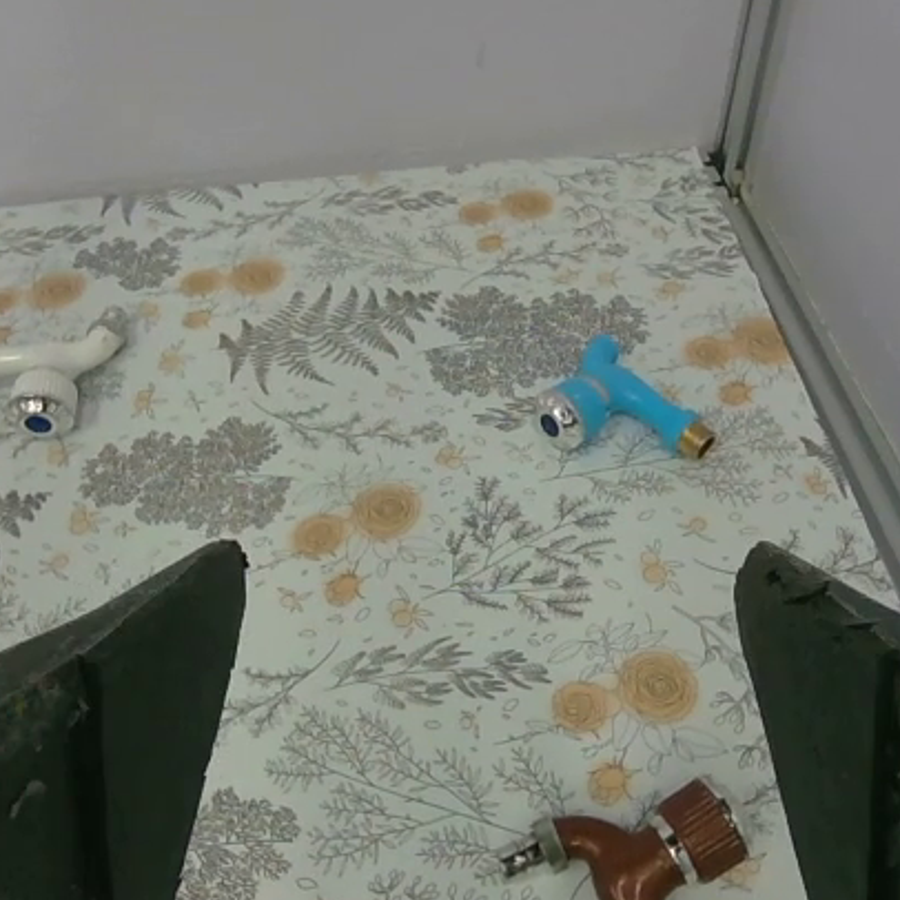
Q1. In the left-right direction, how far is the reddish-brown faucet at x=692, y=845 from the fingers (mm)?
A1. 83 mm right.

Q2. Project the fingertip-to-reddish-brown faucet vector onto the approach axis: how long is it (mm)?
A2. 22 mm.

